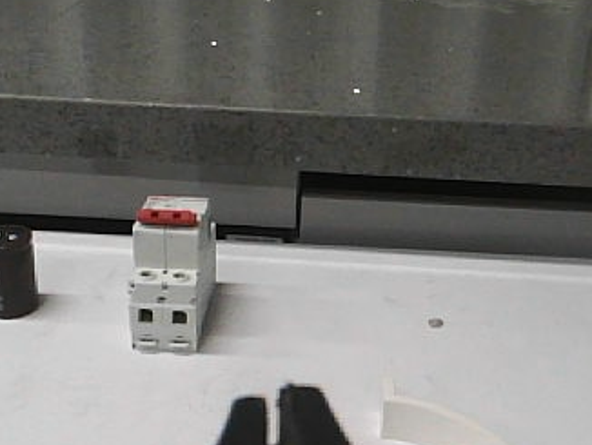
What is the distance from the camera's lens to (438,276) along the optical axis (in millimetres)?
565

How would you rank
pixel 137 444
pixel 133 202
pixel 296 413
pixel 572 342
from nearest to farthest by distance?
pixel 296 413 < pixel 137 444 < pixel 572 342 < pixel 133 202

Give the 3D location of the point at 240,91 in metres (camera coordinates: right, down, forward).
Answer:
(-0.036, -0.086, 0.586)

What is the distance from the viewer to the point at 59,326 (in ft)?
1.639

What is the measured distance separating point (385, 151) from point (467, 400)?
0.173 meters

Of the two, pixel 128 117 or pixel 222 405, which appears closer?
pixel 222 405

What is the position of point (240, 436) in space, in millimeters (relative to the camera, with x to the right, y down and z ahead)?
(-6, 24, 100)

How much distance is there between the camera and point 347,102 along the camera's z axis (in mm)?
573

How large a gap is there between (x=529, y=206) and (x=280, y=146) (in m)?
0.167

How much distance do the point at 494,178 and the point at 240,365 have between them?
20.4cm

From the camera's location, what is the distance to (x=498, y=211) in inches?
23.05

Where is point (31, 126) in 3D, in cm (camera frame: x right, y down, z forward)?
(-16.7, -6.1, 56.0)

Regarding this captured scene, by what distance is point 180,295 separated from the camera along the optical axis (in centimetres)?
46.3

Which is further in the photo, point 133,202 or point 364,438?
point 133,202

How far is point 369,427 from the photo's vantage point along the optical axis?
0.429 meters

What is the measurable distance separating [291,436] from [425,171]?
18.58 inches

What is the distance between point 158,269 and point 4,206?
181mm

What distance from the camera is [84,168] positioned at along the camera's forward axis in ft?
1.903

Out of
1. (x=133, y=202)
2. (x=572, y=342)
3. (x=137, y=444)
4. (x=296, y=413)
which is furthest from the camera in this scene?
(x=133, y=202)

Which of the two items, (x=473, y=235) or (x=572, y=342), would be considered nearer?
(x=572, y=342)

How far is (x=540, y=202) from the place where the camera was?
586 mm

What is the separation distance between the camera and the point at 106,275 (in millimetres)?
553

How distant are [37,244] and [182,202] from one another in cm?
15.0
